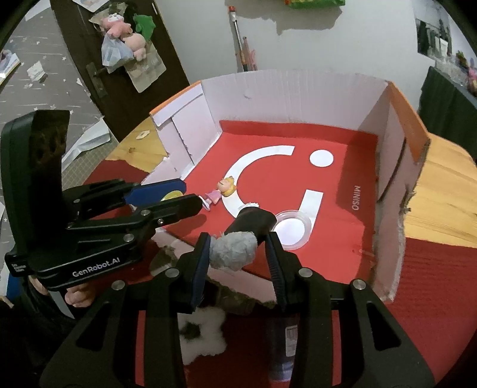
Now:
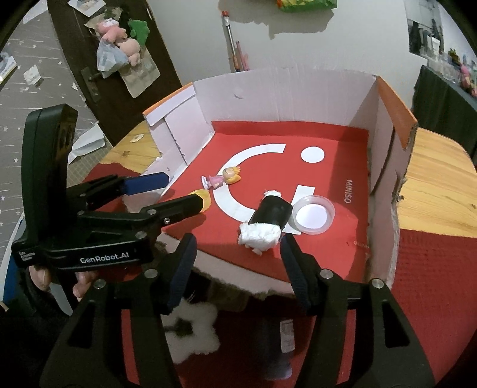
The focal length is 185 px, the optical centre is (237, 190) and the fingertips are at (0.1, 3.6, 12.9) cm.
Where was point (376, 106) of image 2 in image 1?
[386, 112]
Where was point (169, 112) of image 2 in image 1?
[176, 112]
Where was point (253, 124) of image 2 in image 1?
[262, 125]
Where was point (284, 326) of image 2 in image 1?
[289, 331]
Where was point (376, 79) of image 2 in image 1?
[388, 84]
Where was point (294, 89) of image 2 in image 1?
[304, 92]
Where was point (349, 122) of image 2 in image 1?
[359, 126]
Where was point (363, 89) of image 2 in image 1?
[374, 94]
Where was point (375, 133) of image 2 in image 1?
[384, 139]
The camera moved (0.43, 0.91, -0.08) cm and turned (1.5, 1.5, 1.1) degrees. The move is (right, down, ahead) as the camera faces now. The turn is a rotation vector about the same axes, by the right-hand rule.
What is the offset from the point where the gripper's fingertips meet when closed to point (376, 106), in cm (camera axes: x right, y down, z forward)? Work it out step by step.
Match in image 1: (386, 112)
Lens distortion: large, but it has little effect on this depth
With the camera's turn undone = (386, 112) rotated by (-1.5, -1.5, -1.1) degrees = (375, 116)
Shift in y = 116 - 106 = 10 px
Pixels from centre = 116 - 190 = -74 px
Depth = (focal length * move down - pixels from centre * move ahead) / shift = (185 * 0.91 - (-74) * (-0.08)) / 10 = (168.35 - 5.92) / 10 = 162.43 / 10 = 16.2 cm
Right of the camera ≈ 17.1 cm
Down from the camera ≈ -10.4 cm
Offset = (right, down, depth) - fingertips = (17.1, -10.4, 16.2) - (0.1, 3.6, 12.9) = (17.0, -14.0, 3.3) cm
Between the fingers? no
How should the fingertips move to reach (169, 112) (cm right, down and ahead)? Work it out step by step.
Match in image 1: (176, 112)
Lens distortion: too large to triangulate
Depth ≈ 23.7 cm
Right of the camera ≈ -9.9 cm
Down from the camera ≈ -11.2 cm
Offset = (right, down, depth) - fingertips = (-9.9, -11.2, 23.7) - (0.1, 3.6, 12.9) = (-10.0, -14.8, 10.8) cm
Between the fingers? no
